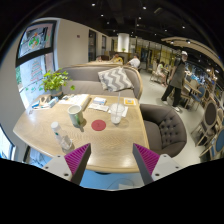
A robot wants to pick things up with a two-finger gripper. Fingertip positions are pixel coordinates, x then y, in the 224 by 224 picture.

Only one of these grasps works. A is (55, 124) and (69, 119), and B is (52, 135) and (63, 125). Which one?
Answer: B

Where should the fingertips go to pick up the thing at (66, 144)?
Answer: [[51, 136], [64, 123]]

